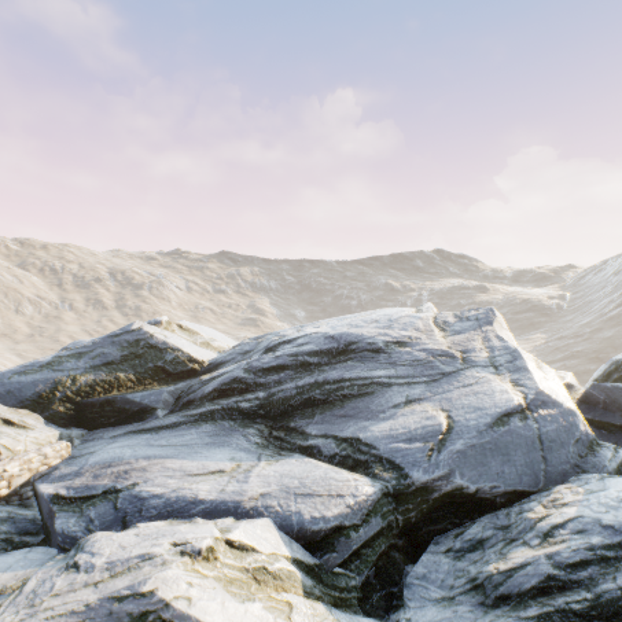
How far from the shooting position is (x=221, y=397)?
15215 mm

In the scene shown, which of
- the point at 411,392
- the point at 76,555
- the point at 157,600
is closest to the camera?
the point at 157,600

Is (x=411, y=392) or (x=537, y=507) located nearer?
(x=537, y=507)

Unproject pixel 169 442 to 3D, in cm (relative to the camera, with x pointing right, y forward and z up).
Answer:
(-411, 1308, -394)

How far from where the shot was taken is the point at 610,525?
7424 mm

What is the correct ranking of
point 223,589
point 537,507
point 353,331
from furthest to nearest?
point 353,331, point 537,507, point 223,589

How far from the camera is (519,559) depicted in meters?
7.51

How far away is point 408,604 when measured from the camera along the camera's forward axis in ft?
26.0

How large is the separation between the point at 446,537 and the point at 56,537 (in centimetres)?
818

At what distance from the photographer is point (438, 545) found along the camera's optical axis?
917 cm

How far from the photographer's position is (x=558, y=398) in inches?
428

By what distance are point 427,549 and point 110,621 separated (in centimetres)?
644

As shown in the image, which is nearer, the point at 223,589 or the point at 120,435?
the point at 223,589

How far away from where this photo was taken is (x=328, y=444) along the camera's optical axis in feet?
37.1

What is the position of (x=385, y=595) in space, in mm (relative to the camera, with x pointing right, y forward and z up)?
(1555, 8832, -5907)

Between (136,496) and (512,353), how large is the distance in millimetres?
10964

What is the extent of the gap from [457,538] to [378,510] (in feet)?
6.43

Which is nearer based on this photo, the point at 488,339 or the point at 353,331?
the point at 488,339

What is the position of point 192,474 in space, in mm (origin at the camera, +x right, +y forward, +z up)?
(-2735, 10392, -3888)

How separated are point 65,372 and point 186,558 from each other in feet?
42.2

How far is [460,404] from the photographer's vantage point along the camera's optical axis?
443 inches

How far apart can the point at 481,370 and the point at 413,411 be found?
267cm

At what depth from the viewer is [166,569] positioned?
5728mm
